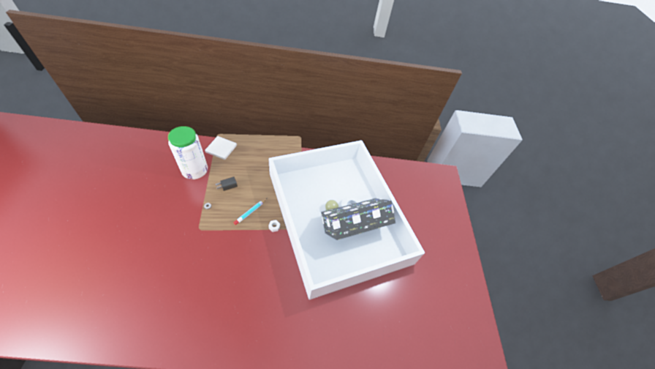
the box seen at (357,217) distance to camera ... 774 millimetres.
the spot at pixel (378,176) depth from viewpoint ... 903 millimetres.
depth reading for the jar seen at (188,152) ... 821 millimetres.
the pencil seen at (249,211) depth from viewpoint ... 859 millimetres.
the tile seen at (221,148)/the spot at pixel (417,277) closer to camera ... The spot at pixel (417,277).
